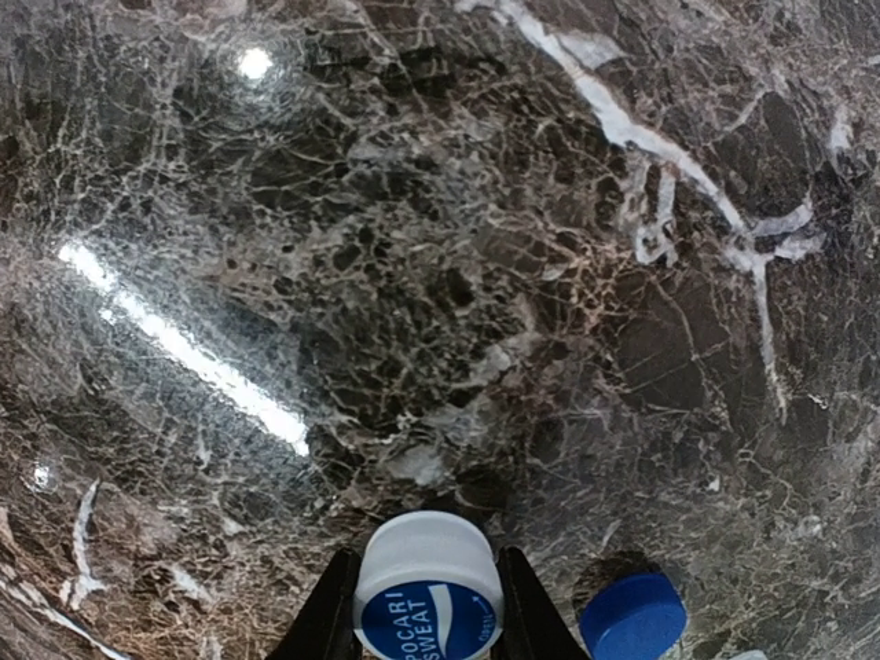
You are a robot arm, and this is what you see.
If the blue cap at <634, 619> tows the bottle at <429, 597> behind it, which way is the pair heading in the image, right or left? right
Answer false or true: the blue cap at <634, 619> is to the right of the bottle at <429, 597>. true
